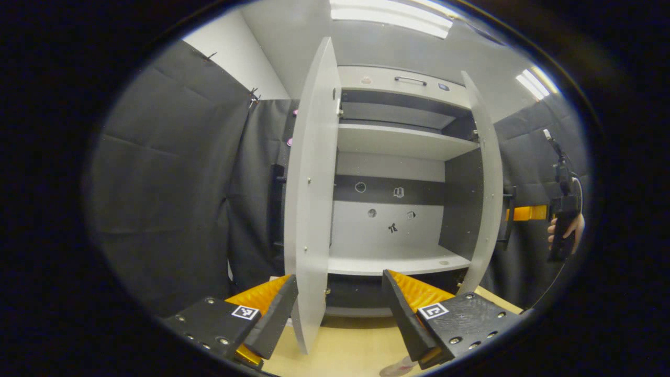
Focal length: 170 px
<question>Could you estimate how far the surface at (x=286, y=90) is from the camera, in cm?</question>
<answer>208.2 centimeters</answer>
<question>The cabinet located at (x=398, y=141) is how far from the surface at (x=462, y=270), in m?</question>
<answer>0.560 meters</answer>
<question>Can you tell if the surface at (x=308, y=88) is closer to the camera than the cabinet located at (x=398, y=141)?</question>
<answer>Yes</answer>
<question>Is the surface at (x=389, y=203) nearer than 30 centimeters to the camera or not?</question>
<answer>No</answer>
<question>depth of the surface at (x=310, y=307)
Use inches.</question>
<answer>9.0 inches</answer>
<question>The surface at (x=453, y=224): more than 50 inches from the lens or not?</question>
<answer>No</answer>
